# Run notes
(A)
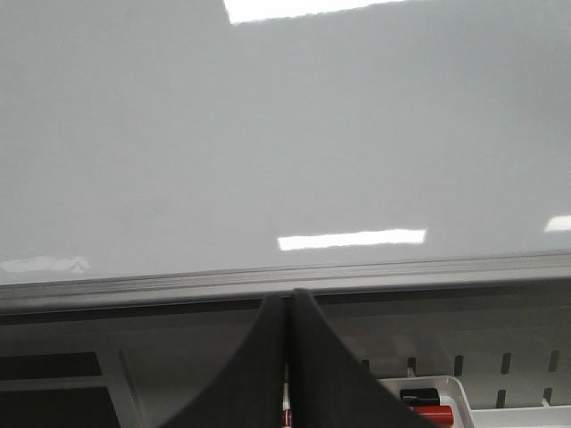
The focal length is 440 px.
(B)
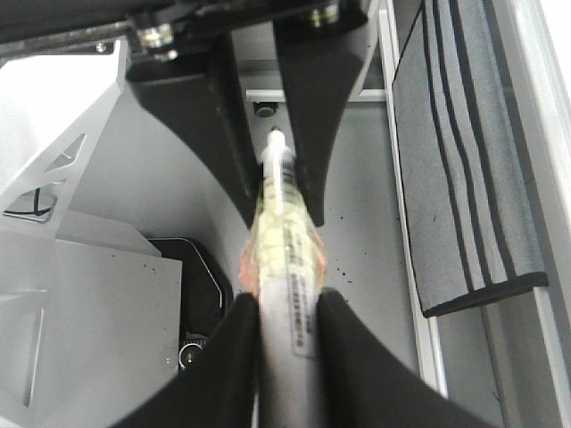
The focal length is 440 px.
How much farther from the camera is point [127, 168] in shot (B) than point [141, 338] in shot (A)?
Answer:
787 millimeters
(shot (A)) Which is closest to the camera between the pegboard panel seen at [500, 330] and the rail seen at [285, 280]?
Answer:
The rail
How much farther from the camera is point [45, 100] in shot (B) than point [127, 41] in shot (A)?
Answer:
65 millimeters
